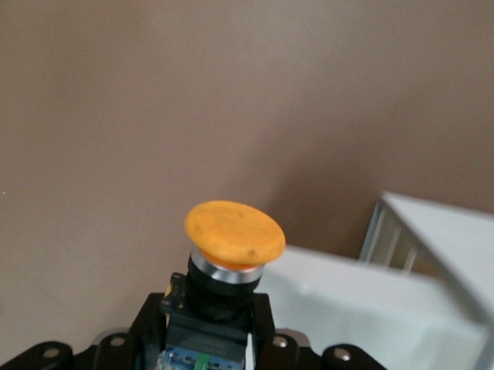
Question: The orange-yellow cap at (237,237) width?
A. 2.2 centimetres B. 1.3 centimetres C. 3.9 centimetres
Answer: C.

